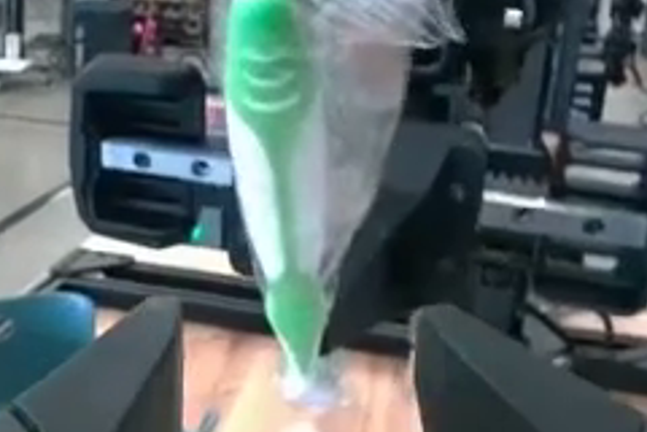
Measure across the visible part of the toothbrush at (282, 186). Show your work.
Actual size ≈ 1.5 cm
Edge pixels: (236, 190), (325, 183)
Apparent size = √((325 − 236)² + (190 − 183)²) = 89 px
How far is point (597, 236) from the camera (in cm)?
26.8
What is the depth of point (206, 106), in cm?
29.5
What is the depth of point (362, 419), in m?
0.622
